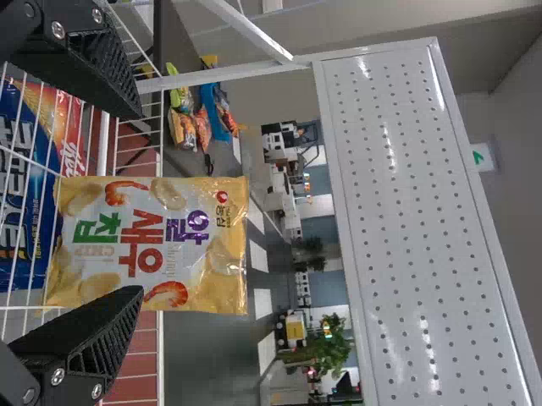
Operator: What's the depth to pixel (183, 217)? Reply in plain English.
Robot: Pixel (183, 217) sits 42.0 centimetres from the camera.
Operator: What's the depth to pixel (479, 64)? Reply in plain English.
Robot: Pixel (479, 64) sits 219.4 centimetres from the camera.
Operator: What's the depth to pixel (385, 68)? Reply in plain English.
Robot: Pixel (385, 68) sits 49.3 centimetres from the camera.
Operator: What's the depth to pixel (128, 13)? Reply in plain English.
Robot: Pixel (128, 13) sits 176.8 centimetres from the camera.
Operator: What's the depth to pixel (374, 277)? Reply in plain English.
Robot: Pixel (374, 277) sits 41.1 centimetres from the camera.
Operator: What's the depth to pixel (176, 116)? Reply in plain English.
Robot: Pixel (176, 116) sits 123.8 centimetres from the camera.
